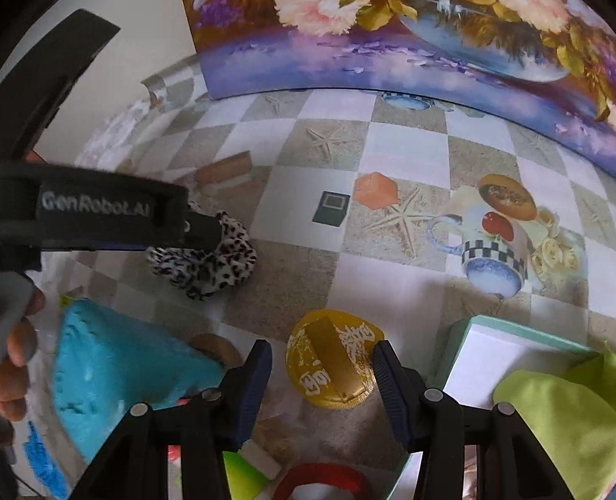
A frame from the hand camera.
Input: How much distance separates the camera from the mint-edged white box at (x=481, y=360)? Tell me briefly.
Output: Approximately 4.3 inches.
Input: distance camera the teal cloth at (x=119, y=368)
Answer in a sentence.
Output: I'd say 2.8 inches.
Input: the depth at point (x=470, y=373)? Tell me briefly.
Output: About 4.3 inches.
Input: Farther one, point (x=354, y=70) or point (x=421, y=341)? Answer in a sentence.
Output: Point (x=354, y=70), it's more distant.
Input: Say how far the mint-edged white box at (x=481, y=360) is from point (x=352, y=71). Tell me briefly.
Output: Straight line: 10.4 inches.
